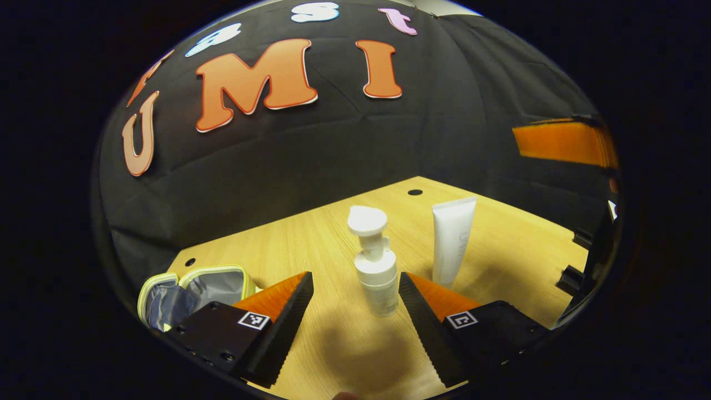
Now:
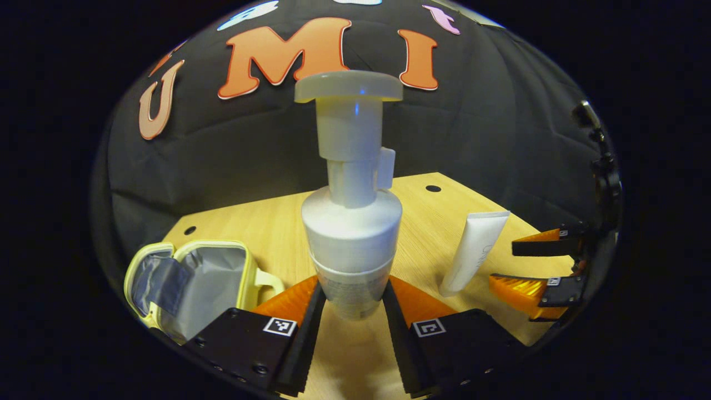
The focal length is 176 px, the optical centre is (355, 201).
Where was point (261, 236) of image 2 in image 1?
[257, 259]
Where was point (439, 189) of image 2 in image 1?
[421, 192]
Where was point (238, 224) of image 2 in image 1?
[234, 251]
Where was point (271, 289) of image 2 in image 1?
hidden
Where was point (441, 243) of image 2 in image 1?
[428, 241]
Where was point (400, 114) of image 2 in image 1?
[370, 127]
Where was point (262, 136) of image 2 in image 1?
[244, 165]
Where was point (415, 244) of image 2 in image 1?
[404, 247]
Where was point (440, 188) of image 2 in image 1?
[422, 191]
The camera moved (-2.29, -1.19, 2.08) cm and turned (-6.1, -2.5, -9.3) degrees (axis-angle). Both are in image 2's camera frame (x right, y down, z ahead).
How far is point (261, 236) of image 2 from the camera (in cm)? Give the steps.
Same point in image 1: (257, 259)
Lens distortion: too large to triangulate
Estimated depth ≈ 40.6 cm
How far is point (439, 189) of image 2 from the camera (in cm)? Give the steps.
Same point in image 1: (421, 192)
Lens distortion: small
Without the rotation = (421, 192) rotated by (6.1, 2.5, 9.3) degrees = (433, 185)
Shift in x = 433 - 439 = -6 px, too small to triangulate
Estimated depth ≈ 57.5 cm
